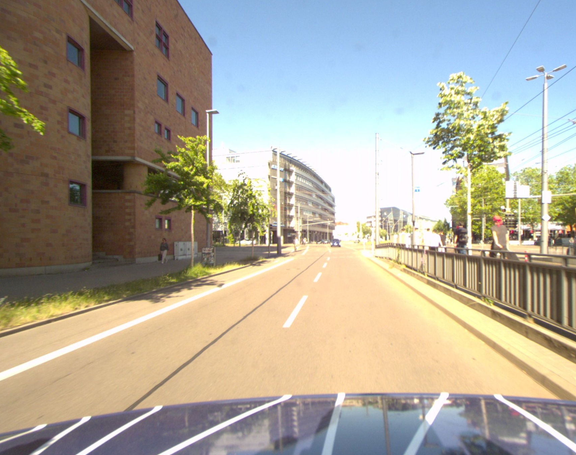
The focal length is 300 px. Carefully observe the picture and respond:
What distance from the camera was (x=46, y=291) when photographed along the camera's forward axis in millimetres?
11243

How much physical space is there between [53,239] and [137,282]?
16.0ft

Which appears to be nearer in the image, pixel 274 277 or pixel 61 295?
pixel 61 295

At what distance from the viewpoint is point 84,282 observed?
1335cm

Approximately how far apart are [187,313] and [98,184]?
82.9 feet

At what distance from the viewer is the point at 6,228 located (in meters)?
14.3

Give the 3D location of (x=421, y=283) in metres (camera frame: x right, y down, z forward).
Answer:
(4.25, 1.77, 8.94)

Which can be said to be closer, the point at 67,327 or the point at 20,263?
the point at 67,327

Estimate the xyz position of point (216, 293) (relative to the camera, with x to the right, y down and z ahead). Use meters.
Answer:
(-2.20, 2.19, 10.50)

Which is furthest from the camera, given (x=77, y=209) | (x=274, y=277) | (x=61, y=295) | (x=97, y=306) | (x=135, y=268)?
(x=135, y=268)

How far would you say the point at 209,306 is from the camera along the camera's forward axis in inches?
336

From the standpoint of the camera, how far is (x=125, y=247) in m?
20.6

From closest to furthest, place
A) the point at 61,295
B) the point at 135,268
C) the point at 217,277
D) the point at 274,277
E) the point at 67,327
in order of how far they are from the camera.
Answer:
the point at 67,327 < the point at 61,295 < the point at 274,277 < the point at 217,277 < the point at 135,268

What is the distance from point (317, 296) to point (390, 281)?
365cm

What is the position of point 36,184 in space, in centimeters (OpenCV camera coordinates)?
(-1014, -175, 1496)

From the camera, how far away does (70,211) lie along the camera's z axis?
16131mm

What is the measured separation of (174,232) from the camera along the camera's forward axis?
25.0 meters

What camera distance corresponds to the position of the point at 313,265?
1960 cm

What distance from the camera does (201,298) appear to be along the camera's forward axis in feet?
32.0

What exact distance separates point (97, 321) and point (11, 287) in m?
6.59

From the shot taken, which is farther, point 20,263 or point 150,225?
point 150,225

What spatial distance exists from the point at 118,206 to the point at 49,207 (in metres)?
5.45

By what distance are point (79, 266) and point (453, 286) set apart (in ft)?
55.1
